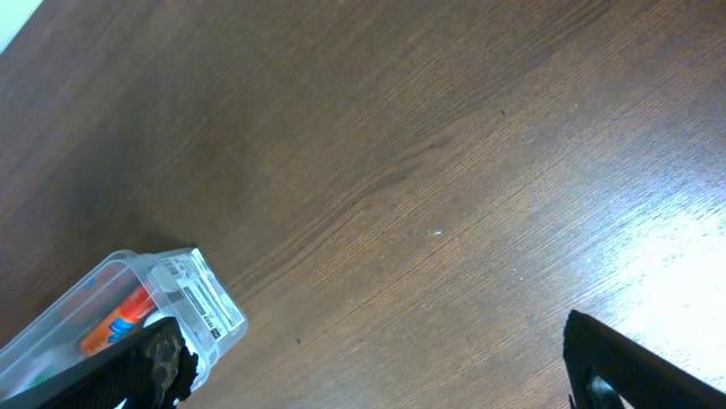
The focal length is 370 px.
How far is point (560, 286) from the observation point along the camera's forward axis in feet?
1.082

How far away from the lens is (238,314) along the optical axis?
0.388 m

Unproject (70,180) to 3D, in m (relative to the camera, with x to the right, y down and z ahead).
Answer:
(-0.339, -0.027, 0.428)

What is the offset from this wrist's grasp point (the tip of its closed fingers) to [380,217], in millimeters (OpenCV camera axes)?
(20, -21, 263)

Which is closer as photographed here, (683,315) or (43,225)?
(683,315)

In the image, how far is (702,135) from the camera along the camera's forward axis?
0.301 m

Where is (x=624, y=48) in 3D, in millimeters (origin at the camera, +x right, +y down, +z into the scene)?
(224, -131, 309)

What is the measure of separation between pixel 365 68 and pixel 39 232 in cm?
43.7

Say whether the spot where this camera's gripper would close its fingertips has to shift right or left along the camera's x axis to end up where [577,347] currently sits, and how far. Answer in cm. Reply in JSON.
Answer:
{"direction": "right", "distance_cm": 4.9}

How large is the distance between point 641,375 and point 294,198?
33.3cm

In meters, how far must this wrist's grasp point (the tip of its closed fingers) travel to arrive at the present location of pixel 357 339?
0.294

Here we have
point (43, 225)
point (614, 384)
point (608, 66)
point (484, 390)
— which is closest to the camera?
point (614, 384)

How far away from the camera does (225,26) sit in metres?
0.378

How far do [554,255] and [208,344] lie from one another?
31.8 centimetres

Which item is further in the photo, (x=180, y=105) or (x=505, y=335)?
(x=180, y=105)

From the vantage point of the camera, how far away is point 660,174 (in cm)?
30.9

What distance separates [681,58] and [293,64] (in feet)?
1.111

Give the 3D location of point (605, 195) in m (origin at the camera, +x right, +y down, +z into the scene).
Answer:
(0.214, -0.006, 0.318)

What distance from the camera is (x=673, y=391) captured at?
0.059 m

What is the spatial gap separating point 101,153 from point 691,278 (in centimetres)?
59.9

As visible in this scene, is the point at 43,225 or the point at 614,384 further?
the point at 43,225

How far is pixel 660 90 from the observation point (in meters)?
0.305

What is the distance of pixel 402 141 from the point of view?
350mm

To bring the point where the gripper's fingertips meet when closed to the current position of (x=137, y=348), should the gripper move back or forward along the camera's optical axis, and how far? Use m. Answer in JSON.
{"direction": "back", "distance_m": 0.020}

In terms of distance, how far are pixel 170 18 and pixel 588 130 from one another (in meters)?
0.429

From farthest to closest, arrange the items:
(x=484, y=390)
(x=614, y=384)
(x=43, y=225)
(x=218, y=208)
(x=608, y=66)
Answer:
(x=43, y=225), (x=218, y=208), (x=484, y=390), (x=608, y=66), (x=614, y=384)

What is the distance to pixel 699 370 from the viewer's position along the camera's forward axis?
0.313 meters
